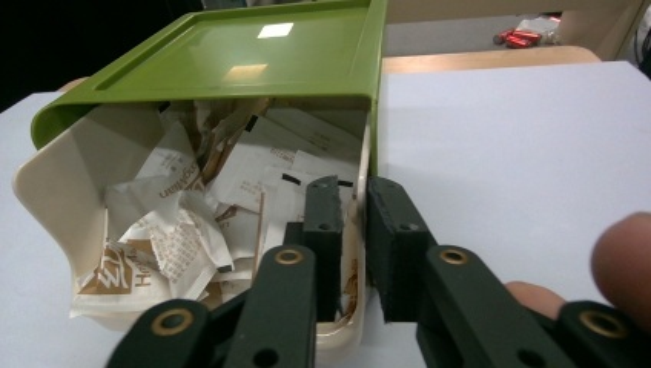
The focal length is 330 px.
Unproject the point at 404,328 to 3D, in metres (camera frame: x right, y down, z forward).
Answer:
(0.043, 0.079, 0.181)

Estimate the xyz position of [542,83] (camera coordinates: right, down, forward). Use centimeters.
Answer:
(22.5, -10.4, 34.2)

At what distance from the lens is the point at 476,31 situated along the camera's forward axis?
2.07 m

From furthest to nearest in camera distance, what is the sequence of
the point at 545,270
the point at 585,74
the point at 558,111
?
the point at 585,74, the point at 558,111, the point at 545,270

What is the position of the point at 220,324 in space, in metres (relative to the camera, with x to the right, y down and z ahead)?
(-0.020, 0.027, 0.064)

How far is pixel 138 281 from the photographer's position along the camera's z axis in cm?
14.8

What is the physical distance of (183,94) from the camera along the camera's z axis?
0.429ft

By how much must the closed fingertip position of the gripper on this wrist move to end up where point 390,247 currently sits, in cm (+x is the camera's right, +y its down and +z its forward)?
(0.6, 0.8, -3.6)

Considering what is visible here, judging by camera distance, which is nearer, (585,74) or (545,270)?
(545,270)

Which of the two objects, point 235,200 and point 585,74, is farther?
point 585,74

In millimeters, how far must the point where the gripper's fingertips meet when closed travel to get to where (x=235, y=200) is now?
75

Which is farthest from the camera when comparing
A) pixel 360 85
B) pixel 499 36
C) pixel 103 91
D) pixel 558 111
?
pixel 499 36

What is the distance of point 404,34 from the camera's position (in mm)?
2192

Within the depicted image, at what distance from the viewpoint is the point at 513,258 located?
0.20 metres

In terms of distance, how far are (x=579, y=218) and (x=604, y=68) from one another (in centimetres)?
23.3

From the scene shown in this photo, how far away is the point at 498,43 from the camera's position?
1.90 m

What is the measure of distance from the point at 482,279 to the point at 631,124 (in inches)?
12.57

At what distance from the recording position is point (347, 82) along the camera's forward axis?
0.400ft

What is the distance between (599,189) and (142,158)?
29.8 cm

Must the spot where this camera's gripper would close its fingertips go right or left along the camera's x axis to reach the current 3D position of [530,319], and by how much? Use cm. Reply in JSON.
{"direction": "right", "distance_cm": 2.5}

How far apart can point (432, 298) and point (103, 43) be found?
4.961ft

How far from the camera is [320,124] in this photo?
0.596 feet

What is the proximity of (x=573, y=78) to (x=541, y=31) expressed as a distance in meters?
1.95

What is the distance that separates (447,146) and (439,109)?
0.06 m

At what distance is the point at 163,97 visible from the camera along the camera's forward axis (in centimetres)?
13.1

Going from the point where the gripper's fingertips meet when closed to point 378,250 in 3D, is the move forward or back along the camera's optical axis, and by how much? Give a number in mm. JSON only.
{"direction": "back", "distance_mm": 27}

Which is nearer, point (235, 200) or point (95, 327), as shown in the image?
point (235, 200)
